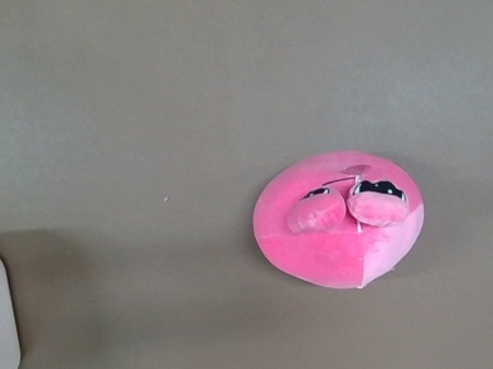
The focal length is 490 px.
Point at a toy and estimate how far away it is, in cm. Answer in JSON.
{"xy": [341, 233], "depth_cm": 47.1}
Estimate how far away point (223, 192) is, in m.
0.623
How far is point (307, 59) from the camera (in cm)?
59.8
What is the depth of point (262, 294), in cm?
64.2
